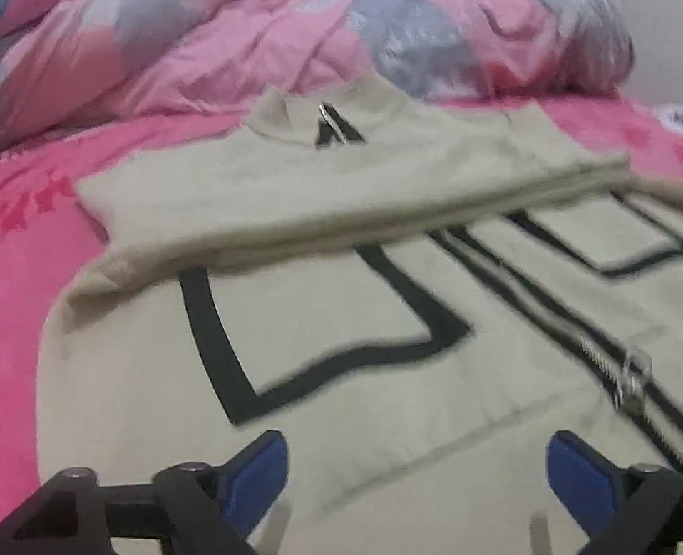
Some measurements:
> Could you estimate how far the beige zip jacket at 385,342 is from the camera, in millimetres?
Around 237 mm
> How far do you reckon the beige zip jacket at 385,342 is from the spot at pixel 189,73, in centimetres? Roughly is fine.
Around 56 cm
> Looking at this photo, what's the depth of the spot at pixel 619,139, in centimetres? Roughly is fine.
Around 62 cm
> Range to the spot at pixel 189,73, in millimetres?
Around 651 mm
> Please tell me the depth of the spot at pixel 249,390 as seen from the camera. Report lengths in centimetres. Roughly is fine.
Around 21 cm
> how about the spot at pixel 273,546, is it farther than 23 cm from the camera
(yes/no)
No
